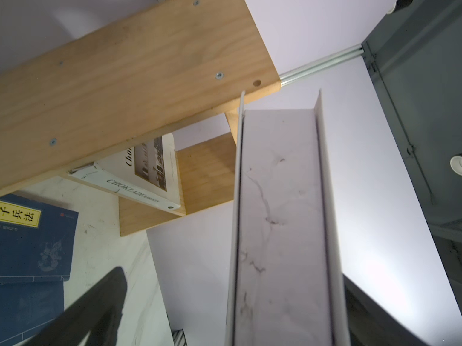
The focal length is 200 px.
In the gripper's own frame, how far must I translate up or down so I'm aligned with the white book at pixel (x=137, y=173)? 7.1 cm down
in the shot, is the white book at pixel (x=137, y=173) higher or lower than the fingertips Higher
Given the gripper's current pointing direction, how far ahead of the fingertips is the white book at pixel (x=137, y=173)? 22.6 cm
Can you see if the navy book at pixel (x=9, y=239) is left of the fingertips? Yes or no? Yes
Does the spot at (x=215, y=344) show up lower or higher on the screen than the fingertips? Lower
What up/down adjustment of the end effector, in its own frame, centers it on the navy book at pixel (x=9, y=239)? 16.1 cm down
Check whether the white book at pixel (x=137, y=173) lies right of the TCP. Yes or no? No
